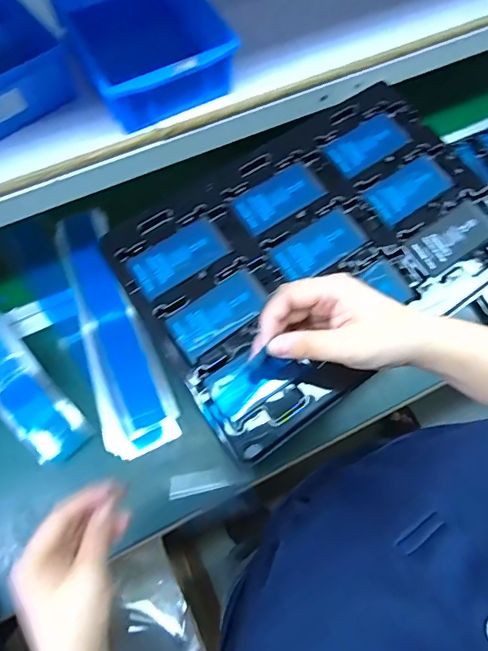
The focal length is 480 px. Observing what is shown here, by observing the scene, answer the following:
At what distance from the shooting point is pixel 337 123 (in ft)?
1.495

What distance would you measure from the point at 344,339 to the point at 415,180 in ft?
0.677

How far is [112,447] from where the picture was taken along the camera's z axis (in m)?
0.600

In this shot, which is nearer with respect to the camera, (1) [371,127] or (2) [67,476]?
(1) [371,127]

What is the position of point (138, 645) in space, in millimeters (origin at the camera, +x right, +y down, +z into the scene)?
(-214, 653, 1034)

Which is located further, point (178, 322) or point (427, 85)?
point (427, 85)

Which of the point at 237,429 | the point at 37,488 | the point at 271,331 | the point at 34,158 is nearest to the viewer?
the point at 271,331

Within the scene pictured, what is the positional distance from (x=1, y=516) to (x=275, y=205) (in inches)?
18.52

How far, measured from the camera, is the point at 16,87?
44.0cm

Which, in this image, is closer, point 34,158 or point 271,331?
point 271,331

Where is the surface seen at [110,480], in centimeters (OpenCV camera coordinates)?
(-15.7, 18.2, 58.8)

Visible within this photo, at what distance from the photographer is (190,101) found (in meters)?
0.466

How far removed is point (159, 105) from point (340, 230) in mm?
211

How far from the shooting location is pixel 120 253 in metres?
0.409

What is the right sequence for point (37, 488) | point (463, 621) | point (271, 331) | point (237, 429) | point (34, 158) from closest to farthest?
1. point (463, 621)
2. point (271, 331)
3. point (237, 429)
4. point (34, 158)
5. point (37, 488)

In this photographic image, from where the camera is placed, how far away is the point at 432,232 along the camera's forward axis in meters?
0.430

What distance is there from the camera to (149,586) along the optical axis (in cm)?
111.2

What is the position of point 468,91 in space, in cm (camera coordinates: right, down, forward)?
(47.7, -49.8, 96.2)

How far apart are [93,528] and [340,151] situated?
39.4cm

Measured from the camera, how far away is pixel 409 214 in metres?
0.435

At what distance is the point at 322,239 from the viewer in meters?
0.429

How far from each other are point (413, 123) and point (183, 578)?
87.5 centimetres

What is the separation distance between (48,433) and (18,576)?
26.2 cm
